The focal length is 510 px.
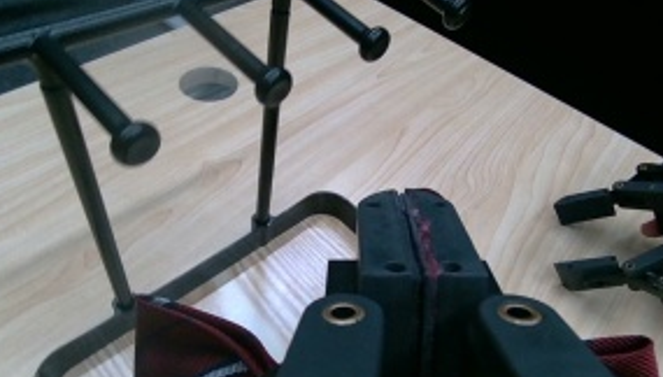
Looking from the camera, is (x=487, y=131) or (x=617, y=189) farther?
(x=487, y=131)

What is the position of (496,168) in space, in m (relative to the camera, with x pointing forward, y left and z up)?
(0.416, -0.138, 0.016)

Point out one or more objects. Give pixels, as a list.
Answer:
- red cloth (189,347)

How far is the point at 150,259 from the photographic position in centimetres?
31.7

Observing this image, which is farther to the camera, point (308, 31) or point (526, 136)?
point (308, 31)

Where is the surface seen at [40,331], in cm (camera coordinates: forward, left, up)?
(27.9, 15.9, -7.8)

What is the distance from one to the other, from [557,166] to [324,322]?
412 millimetres

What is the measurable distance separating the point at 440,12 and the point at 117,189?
25.4 cm

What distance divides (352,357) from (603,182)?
427 mm

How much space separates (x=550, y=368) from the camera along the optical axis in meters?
0.059

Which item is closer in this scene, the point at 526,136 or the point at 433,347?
the point at 433,347

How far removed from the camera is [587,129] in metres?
0.473

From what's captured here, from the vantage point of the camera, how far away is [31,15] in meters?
1.593

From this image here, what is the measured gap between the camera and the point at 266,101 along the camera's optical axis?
0.148 m

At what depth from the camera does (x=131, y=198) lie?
13.68 inches

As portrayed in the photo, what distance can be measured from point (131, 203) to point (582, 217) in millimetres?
324

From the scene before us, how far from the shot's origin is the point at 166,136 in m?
0.393

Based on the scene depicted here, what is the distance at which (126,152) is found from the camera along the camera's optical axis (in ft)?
0.401
